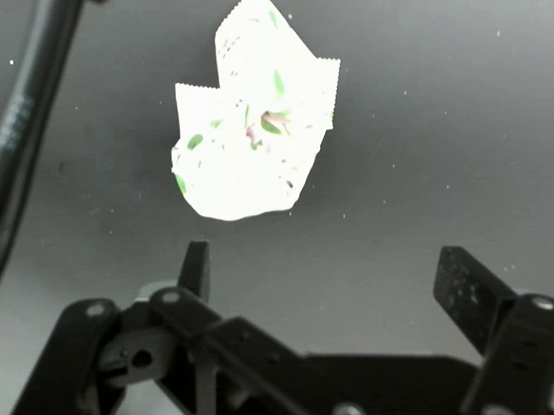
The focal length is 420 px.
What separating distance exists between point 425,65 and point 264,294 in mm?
239

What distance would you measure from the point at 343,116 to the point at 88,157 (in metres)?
0.206

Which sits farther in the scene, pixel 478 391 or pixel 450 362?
pixel 450 362

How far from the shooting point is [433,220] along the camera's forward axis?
0.374 meters

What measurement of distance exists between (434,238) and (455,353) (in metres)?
0.145

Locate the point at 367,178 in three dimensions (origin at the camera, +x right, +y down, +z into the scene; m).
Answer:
(0.073, -0.024, 0.353)

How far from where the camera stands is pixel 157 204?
0.358 metres

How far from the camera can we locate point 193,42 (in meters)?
0.301

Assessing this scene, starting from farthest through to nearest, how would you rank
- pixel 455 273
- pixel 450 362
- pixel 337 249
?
pixel 337 249 > pixel 455 273 > pixel 450 362

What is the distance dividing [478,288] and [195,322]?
90mm

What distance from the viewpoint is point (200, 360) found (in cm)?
9.4

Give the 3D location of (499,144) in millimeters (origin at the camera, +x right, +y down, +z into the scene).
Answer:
(173, -49, 345)

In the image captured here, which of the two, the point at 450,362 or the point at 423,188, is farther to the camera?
the point at 423,188

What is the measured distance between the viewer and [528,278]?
405 mm

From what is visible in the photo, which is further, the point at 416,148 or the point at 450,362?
the point at 416,148

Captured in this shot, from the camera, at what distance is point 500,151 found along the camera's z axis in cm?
34.8

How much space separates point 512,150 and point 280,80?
209 millimetres

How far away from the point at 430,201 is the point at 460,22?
0.450 ft

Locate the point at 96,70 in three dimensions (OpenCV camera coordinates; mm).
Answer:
(-134, -102, 306)

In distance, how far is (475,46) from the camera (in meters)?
0.312

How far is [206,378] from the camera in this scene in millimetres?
96

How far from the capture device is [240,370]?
0.271 feet

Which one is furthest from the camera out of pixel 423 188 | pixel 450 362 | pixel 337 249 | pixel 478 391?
pixel 337 249
